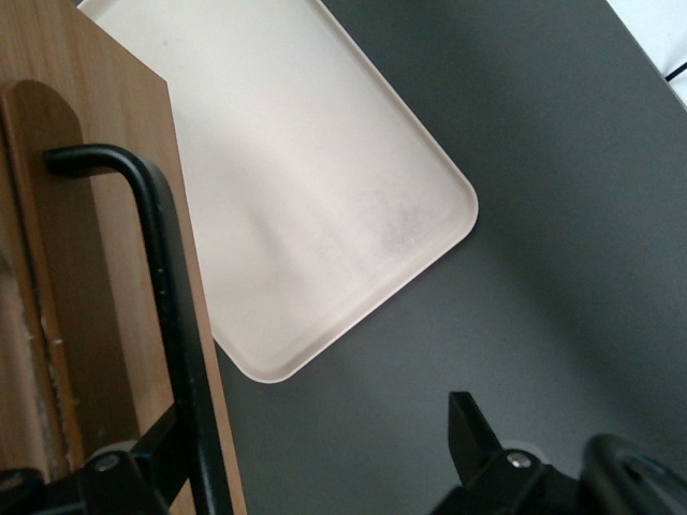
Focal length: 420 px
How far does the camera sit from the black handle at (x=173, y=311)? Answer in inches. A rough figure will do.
About 5 in.
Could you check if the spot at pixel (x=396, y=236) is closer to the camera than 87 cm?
yes
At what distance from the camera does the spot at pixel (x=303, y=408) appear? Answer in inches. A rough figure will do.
15 in, roughly.
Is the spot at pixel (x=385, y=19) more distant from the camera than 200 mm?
yes
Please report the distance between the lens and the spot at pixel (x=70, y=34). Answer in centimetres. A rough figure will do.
Somewhere near 15 cm.
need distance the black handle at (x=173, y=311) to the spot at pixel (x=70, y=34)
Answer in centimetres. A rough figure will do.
Approximately 11 cm.
